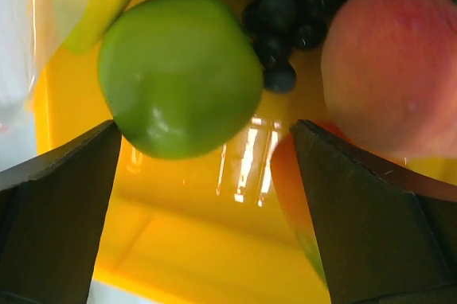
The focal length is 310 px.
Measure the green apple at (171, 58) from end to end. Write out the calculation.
Actual size ≈ 6.4 cm
Edges: (145, 1), (214, 148)
Size in the image = sqrt((214 - 145)^2 + (148 - 1)^2) = 162 px
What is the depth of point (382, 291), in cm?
7.4
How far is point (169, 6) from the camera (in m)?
0.116
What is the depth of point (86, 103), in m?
0.195
